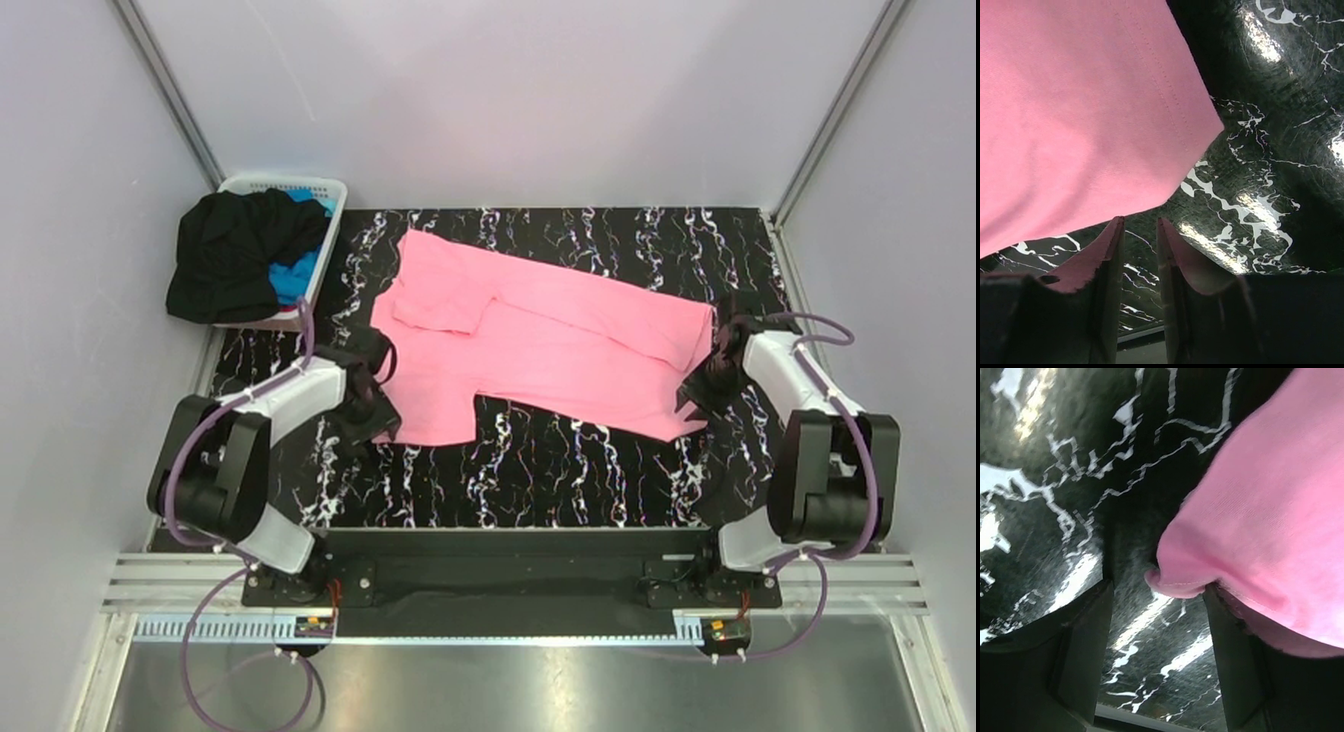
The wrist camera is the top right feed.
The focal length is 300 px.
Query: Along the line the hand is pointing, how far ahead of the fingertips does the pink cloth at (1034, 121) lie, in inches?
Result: 2.4 in.
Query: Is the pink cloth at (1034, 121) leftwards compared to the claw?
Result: Yes.
